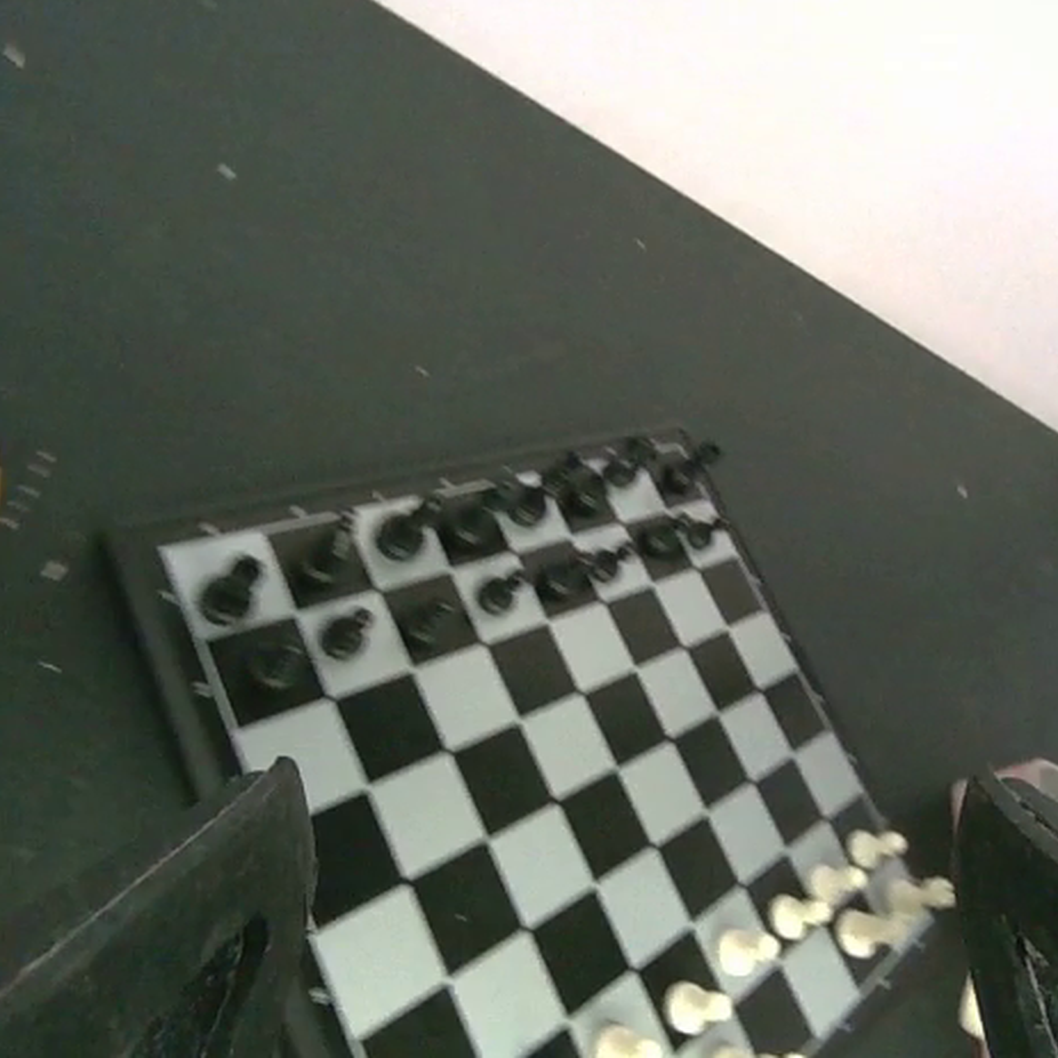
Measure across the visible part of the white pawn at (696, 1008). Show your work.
True size ≈ 2.3 cm
Endpoints: (666, 1008), (730, 1008)
Apparent size = 730 - 666 = 64 px
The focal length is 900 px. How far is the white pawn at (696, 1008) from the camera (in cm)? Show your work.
Distance from the camera = focal length · true size / apparent size = 900 · 2.3 / 64 = 32.3 cm
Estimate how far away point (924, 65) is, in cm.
57.1
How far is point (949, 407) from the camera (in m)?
0.71
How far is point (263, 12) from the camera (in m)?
0.46
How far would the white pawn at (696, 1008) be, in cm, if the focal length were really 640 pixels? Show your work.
Distance from the camera = focal length · true size / apparent size = 640 · 2.3 / 64 = 23.0 cm
